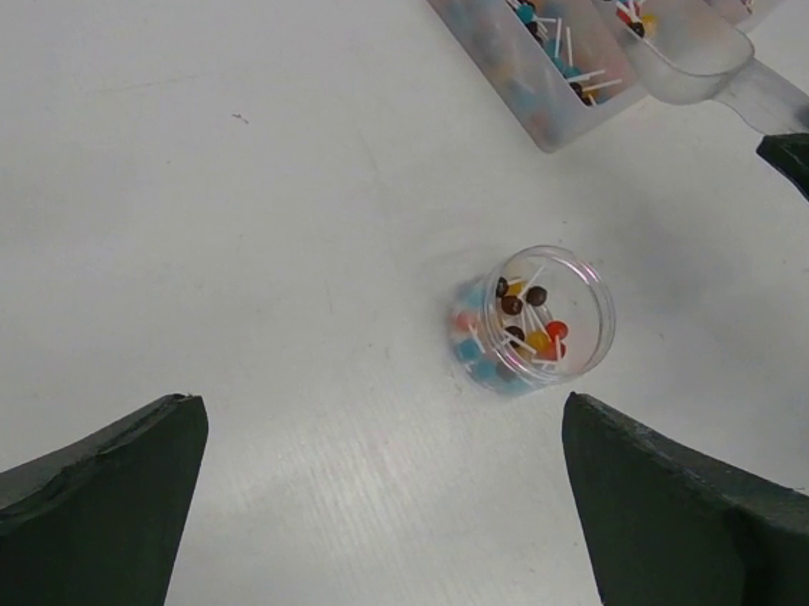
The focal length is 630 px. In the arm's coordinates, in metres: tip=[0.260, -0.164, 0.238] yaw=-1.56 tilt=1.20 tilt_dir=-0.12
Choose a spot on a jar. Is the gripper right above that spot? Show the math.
Jar: pixel (533, 322)
Going straight down, the gripper lands at: (259, 475)
Gap right in the image ≈ 0.173 m
Gap up in the image ≈ 0.104 m
Image right, in the arm's axes = (cos(yaw), sin(yaw)) = (cos(-1.56), sin(-1.56)) = (0.011, -1.000)
Image up, in the arm's axes = (-sin(yaw), cos(yaw)) = (1.000, 0.011)
Move = gap right × image right + gap up × image up = 0.173 × (0.011, -1.000) + 0.104 × (1.000, 0.011) = (0.106, -0.172) m
New position = tip + move = (0.260, -0.164) + (0.106, -0.172) = (0.366, -0.336) m
Length of the move = √(0.106² + (-0.172)²) = 0.202 m
Lined up (within 0.02 m)? 0.202 ≥ 0.02, so no
